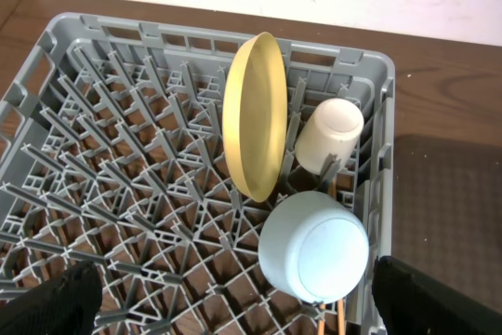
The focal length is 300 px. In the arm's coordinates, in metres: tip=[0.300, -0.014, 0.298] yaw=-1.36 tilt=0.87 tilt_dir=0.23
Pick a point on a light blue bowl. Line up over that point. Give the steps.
Light blue bowl: at (314, 247)
Where the gripper would land: (235, 295)
Gap right in the picture ≈ 0.075 m
Gap up in the picture ≈ 0.041 m
Picture right, in the arm's axes = (cos(yaw), sin(yaw)) = (cos(-1.36), sin(-1.36)) = (0.209, -0.978)
Picture up, in the arm's axes = (-sin(yaw), cos(yaw)) = (0.978, 0.209)
Move = gap right × picture right + gap up × picture up = 0.075 × (0.209, -0.978) + 0.041 × (0.978, 0.209) = (0.056, -0.065) m
New position = tip + move = (0.300, -0.014) + (0.056, -0.065) = (0.356, -0.079) m
Distance to move = √(0.056² + (-0.065)²) = 0.086 m
Lined up before moving (within 0.02 m)? 0.086 ≥ 0.02, so no
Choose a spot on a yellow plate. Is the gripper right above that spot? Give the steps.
Yellow plate: at (257, 111)
Where the gripper would land: (235, 295)
Gap right in the picture ≈ 0.025 m
Gap up in the picture ≈ 0.211 m
Picture right, in the arm's axes = (cos(yaw), sin(yaw)) = (cos(-1.36), sin(-1.36)) = (0.209, -0.978)
Picture up, in the arm's axes = (-sin(yaw), cos(yaw)) = (0.978, 0.209)
Move = gap right × picture right + gap up × picture up = 0.025 × (0.209, -0.978) + 0.211 × (0.978, 0.209) = (0.212, 0.020) m
New position = tip + move = (0.300, -0.014) + (0.212, 0.020) = (0.512, 0.006) m
Distance to move = √(0.212² + 0.020²) = 0.213 m
Lined up (within 0.02 m)? 0.213 ≥ 0.02, so no
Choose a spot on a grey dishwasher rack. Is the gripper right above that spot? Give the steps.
Grey dishwasher rack: at (72, 140)
Where the gripper would land: (235, 295)
Gap right in the picture ≈ -0.251 m
Gap up in the picture ≈ 0.216 m
Picture right, in the arm's axes = (cos(yaw), sin(yaw)) = (cos(-1.36), sin(-1.36)) = (0.209, -0.978)
Picture up, in the arm's axes = (-sin(yaw), cos(yaw)) = (0.978, 0.209)
Move = gap right × picture right + gap up × picture up = -0.251 × (0.209, -0.978) + 0.216 × (0.978, 0.209) = (0.159, 0.291) m
New position = tip + move = (0.300, -0.014) + (0.159, 0.291) = (0.459, 0.277) m
Distance to move = √(0.159² + 0.291²) = 0.332 m
Lined up (within 0.02 m)? 0.332 ≥ 0.02, so no
